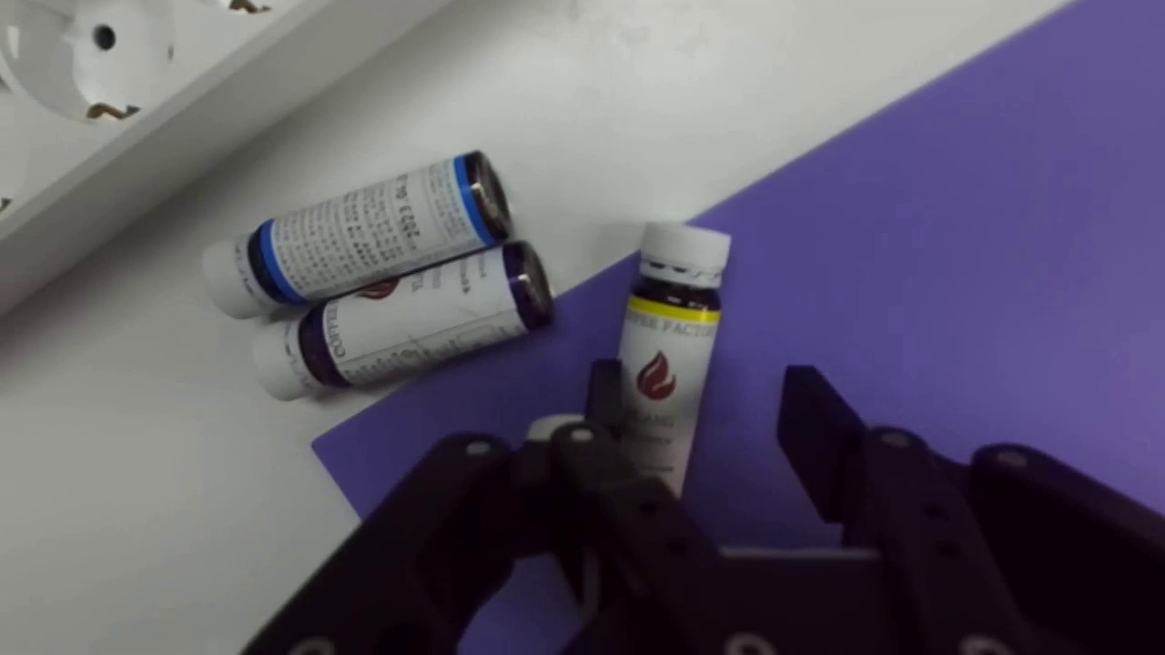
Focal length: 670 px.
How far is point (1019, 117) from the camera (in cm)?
17.2
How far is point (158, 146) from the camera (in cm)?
15.5
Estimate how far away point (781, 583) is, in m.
0.090
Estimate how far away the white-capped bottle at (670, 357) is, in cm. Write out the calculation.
True size ≈ 2.3 cm
Edges: (620, 347), (708, 366)
Apparent size = √((708 - 620)² + (366 - 347)²) = 90 px
Distance = focal length × true size / apparent size = 670 × 2.3 / 90 = 17.1 cm
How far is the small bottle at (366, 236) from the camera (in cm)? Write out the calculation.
True size ≈ 8.0 cm
Edges: (207, 288), (502, 192)
Apparent size = √((502 - 207)² + (288 - 192)²) = 310 px
Distance = focal length × true size / apparent size = 670 × 8.0 / 310 = 17.3 cm
